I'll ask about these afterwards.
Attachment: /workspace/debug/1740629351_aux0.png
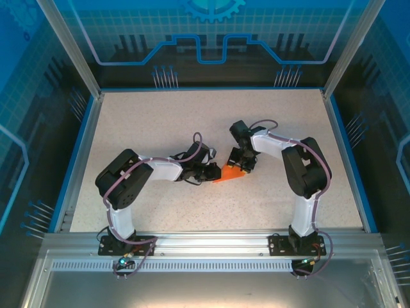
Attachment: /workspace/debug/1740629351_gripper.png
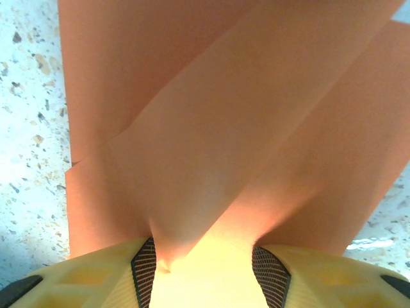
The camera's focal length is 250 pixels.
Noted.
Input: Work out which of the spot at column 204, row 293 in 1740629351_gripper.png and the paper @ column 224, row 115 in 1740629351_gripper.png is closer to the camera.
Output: The paper @ column 224, row 115 in 1740629351_gripper.png.
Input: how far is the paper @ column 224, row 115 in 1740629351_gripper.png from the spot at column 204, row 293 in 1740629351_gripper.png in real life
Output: 0.076 metres.
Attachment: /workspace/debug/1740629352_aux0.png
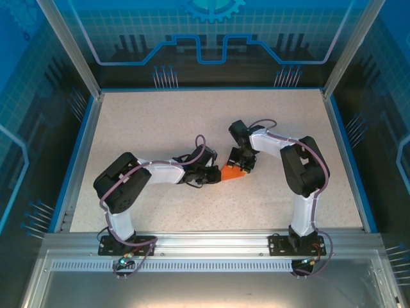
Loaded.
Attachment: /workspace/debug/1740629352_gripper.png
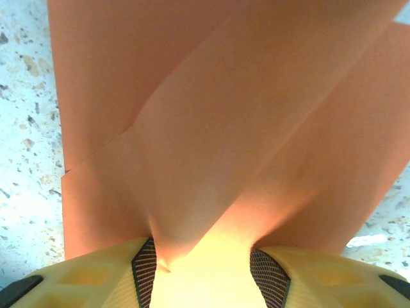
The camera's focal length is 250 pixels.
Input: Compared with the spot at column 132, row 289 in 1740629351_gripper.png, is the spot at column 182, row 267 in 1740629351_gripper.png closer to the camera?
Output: Nope.
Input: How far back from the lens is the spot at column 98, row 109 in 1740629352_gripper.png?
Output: 0.070 metres.
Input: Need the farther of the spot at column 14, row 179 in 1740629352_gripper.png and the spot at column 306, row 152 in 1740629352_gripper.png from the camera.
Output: The spot at column 14, row 179 in 1740629352_gripper.png.
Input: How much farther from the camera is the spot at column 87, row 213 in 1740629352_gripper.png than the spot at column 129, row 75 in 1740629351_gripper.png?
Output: 0.023 metres.
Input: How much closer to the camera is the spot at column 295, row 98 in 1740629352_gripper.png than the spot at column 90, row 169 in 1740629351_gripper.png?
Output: 0.022 metres.
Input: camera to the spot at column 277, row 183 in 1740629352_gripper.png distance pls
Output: 0.073 metres.
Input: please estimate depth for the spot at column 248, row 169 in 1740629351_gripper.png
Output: 0.073 metres.
